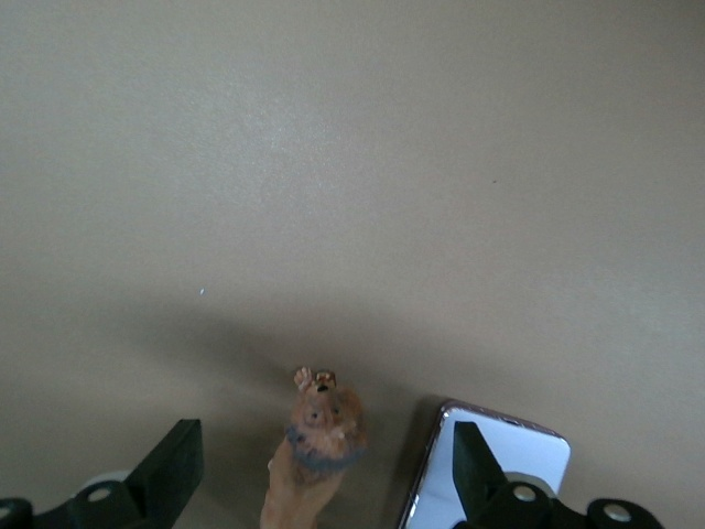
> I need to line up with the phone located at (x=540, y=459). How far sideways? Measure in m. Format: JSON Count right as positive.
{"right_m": 0.111}
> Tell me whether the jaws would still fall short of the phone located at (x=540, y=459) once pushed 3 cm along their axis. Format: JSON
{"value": true}
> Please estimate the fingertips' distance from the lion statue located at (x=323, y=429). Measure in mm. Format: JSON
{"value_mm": 3}
